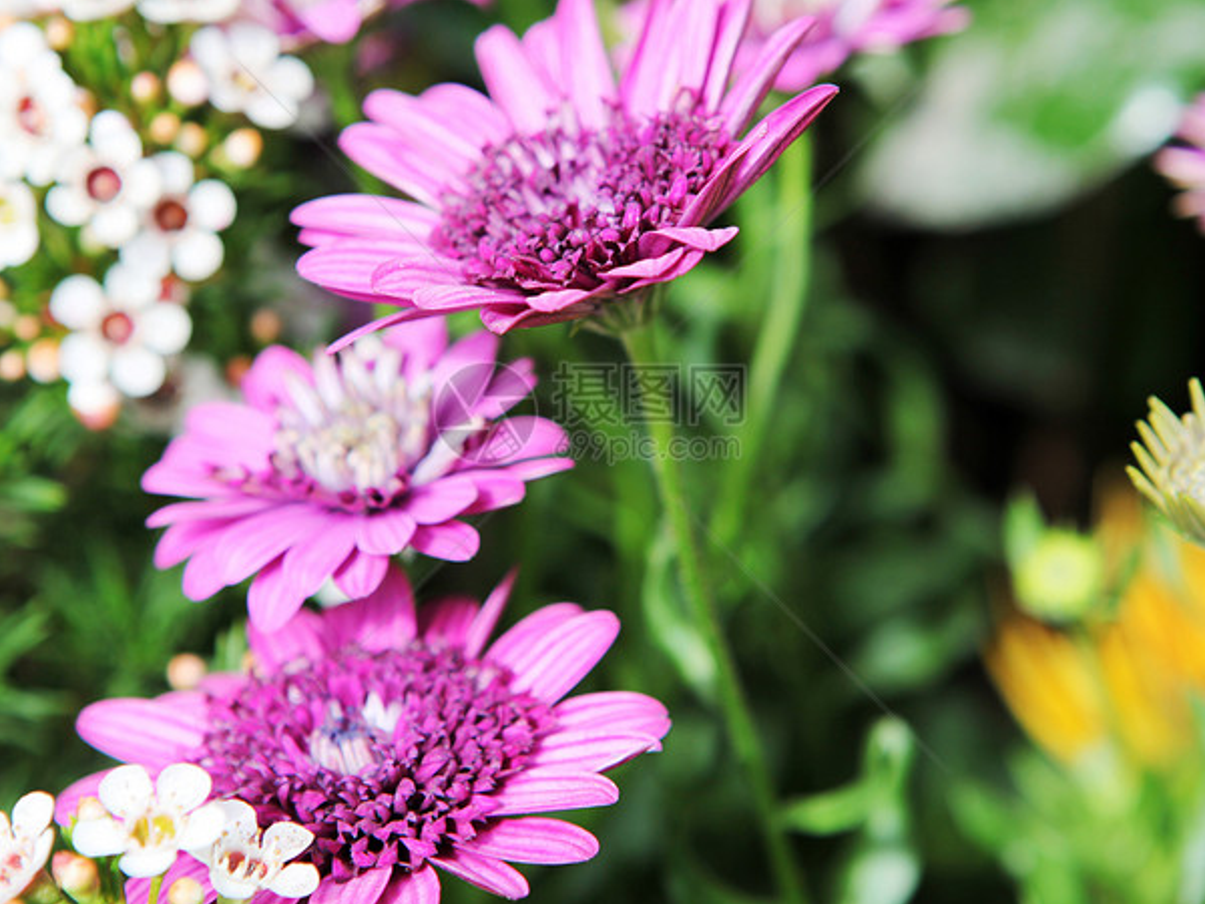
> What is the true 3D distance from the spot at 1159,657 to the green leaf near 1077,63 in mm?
86 millimeters
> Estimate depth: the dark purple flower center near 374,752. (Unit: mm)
155 millimeters
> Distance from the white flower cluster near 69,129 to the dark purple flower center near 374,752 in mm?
69 millimeters
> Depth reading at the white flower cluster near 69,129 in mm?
176 millimeters
